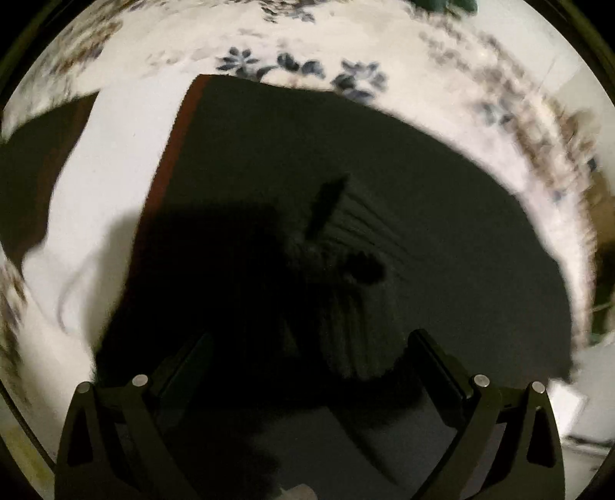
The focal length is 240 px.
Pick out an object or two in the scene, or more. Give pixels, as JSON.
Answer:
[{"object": "floral blanket", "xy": [308, 46]}]

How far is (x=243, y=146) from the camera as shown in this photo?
0.118 m

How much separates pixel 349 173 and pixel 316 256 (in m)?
0.051

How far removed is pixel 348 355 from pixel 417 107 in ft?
0.633

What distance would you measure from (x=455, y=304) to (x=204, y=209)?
15.6 centimetres

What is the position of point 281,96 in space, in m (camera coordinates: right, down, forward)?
(-0.018, -0.106, 0.125)

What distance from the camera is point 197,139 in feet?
0.378

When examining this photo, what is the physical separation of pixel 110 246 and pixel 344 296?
13.5 centimetres

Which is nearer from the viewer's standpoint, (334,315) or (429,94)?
(334,315)

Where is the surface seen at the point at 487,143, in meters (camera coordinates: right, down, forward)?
(0.180, -0.117, 0.163)

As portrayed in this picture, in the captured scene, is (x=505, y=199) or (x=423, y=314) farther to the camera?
(x=505, y=199)

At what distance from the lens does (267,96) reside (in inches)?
4.89

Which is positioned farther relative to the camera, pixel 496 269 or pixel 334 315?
pixel 496 269

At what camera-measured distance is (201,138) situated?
0.116m

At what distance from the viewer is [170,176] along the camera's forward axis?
111 mm

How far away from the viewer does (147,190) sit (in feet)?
0.353

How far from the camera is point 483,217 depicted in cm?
13.7

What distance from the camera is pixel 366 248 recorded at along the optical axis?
119 millimetres
